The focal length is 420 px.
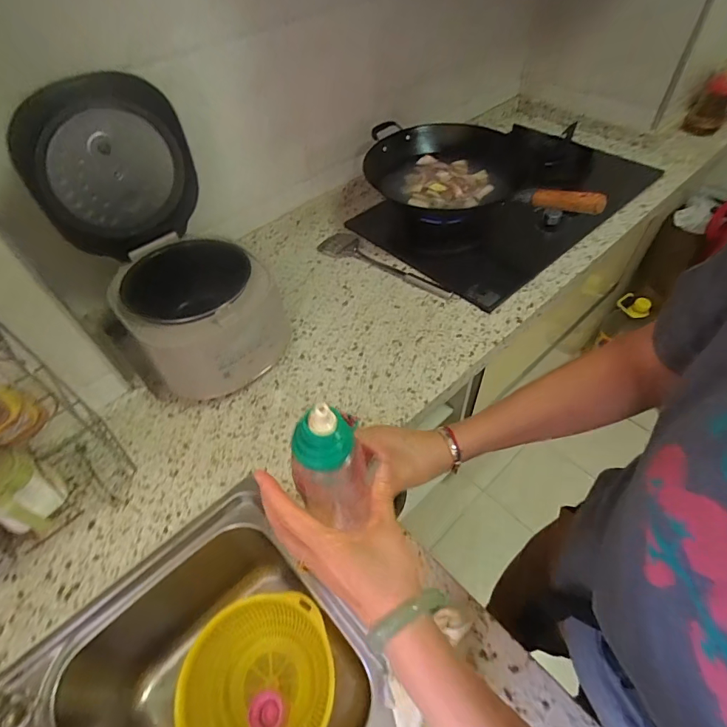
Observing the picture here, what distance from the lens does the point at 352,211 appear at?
1111 millimetres

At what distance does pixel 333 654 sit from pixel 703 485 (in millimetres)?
557

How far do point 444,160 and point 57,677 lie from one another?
1136 millimetres

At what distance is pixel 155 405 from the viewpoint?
725 mm

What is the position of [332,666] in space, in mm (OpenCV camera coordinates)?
(-44, 424, 587)

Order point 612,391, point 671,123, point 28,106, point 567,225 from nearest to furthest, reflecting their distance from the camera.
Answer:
point 612,391 < point 28,106 < point 567,225 < point 671,123

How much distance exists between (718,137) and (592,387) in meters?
1.337

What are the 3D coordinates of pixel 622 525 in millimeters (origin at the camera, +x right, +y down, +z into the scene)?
(201, 126, 324)

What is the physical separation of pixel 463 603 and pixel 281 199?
89.1cm

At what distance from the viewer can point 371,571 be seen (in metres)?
0.309

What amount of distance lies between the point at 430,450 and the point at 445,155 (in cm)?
83.6

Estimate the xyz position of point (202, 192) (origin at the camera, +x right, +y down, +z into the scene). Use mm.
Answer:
(-334, -356, 871)

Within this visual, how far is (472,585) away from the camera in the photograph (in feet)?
4.048

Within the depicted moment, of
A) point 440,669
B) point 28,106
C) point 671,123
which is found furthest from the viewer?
point 671,123

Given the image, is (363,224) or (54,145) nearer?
(54,145)

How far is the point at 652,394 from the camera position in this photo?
0.399 metres

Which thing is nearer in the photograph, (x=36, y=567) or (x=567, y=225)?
(x=36, y=567)

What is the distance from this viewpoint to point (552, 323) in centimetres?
165.8

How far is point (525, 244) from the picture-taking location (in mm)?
1001

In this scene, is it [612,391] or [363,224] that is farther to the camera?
[363,224]

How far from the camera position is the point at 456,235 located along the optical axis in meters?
1.016

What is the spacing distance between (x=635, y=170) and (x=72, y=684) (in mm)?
1577

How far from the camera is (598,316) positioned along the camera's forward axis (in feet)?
5.320
